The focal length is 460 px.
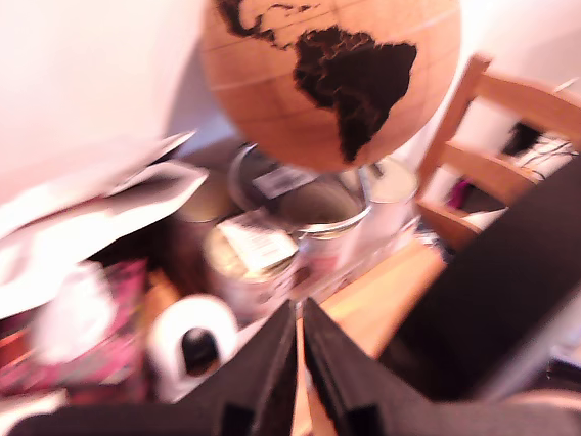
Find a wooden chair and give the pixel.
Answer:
(501, 162)

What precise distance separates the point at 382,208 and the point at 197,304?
0.275 metres

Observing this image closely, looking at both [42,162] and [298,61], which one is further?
[42,162]

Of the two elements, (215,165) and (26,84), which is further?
(215,165)

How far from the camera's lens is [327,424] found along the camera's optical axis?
3.64 inches

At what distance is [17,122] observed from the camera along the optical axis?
48.7 centimetres

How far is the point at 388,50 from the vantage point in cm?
36.4

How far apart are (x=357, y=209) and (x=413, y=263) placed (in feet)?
0.545

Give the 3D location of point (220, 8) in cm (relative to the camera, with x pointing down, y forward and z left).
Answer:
(-17.3, 37.8, 5.8)

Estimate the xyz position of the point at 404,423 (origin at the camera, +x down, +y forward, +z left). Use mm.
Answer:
(24, 55, -13)

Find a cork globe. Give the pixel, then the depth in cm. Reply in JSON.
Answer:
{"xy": [332, 58], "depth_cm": 36.2}

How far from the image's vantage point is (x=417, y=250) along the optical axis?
70.8 centimetres

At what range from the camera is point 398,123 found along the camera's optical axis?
42.3 cm

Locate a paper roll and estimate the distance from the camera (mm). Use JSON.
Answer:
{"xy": [192, 341], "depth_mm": 441}

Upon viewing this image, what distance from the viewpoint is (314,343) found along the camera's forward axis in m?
0.104

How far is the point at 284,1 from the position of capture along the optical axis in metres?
0.348

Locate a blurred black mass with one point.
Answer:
(506,279)

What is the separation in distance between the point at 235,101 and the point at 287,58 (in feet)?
0.231

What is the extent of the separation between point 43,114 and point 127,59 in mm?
108

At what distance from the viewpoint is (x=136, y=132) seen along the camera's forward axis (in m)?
0.579

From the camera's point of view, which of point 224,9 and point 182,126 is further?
point 182,126
